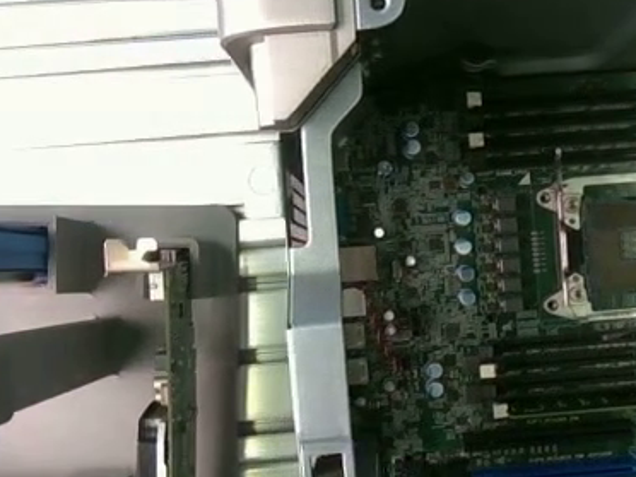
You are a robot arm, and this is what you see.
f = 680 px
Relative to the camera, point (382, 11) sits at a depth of 8.2 inches.
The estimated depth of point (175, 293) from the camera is 11.9 inches.
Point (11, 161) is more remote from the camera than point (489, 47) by 3.2 inches.
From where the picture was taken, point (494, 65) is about 13.1 inches away.
